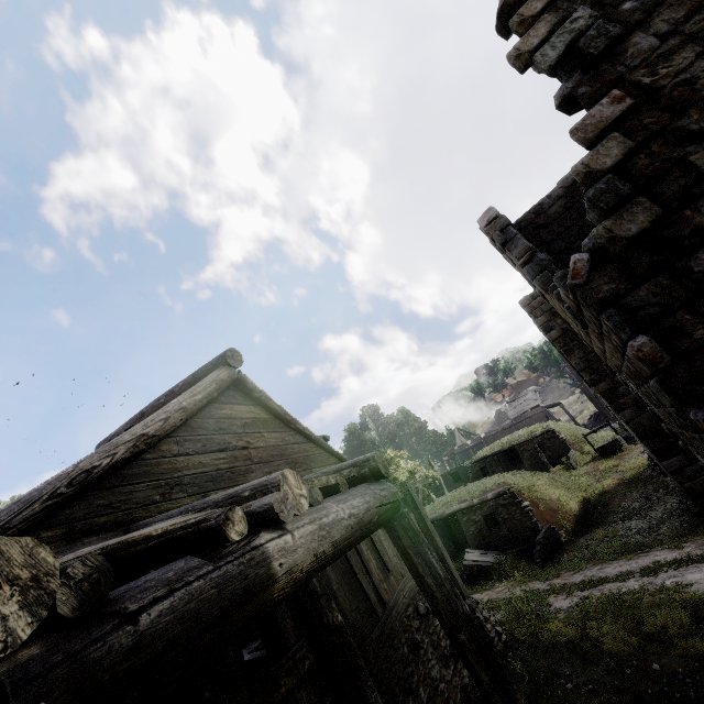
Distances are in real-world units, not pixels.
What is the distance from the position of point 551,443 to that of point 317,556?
106 ft

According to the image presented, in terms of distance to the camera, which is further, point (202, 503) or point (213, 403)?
point (213, 403)

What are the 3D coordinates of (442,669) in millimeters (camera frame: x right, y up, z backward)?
(1870, -6540, -7254)

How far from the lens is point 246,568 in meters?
2.37

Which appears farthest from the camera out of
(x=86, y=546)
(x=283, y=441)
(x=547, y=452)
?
(x=547, y=452)

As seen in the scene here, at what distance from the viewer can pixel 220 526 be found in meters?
2.62

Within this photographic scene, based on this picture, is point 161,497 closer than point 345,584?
Yes

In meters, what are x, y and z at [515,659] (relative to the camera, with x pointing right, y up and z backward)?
(3.96, -7.44, -8.52)

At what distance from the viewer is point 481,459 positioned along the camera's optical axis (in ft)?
109

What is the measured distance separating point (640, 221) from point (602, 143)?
3.61 feet

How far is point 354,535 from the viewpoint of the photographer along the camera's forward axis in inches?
148

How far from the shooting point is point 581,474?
958 inches

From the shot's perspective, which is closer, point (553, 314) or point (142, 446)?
point (142, 446)

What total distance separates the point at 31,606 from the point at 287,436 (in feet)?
21.1

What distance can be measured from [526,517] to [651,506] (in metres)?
5.55

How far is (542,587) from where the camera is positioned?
1198cm

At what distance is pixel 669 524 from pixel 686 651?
9148 mm

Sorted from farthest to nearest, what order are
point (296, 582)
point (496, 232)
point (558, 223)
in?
point (558, 223), point (496, 232), point (296, 582)

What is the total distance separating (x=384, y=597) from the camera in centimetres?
707

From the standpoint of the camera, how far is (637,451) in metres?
23.1

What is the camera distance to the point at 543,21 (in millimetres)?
4746

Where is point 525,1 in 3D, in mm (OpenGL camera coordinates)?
(2455, 4965, -4988)

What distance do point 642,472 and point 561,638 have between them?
1619 centimetres
